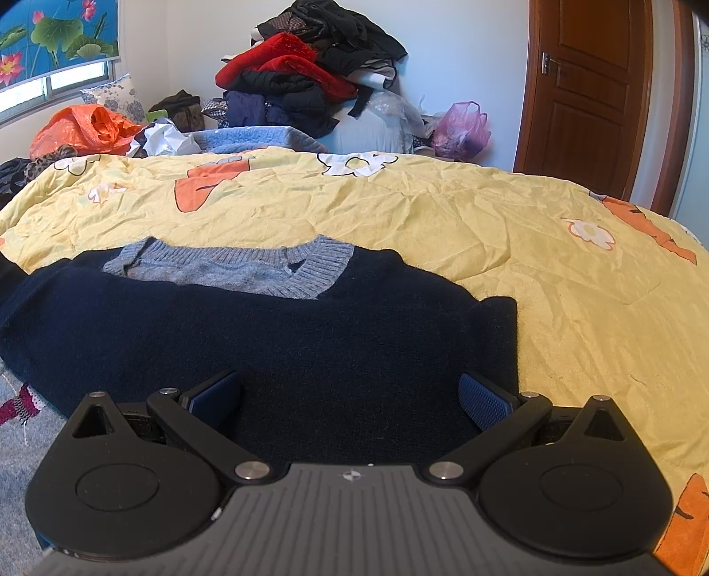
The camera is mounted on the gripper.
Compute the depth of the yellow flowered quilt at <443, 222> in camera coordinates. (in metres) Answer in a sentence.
It's 0.27 m away.
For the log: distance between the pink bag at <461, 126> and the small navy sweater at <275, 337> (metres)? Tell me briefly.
Best guess: 1.74 m.
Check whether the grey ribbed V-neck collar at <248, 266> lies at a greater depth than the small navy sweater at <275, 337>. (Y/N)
Y
